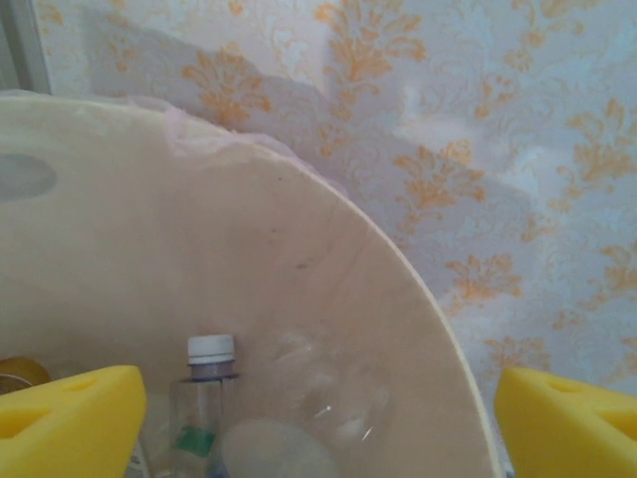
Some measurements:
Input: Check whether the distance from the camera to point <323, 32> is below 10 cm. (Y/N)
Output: N
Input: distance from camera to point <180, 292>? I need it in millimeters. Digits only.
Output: 256
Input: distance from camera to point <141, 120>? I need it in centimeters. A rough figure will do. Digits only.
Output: 18
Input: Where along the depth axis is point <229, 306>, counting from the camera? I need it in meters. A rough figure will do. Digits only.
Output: 0.26
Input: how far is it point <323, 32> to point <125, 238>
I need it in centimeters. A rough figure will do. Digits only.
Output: 16
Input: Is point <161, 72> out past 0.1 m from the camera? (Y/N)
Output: Y
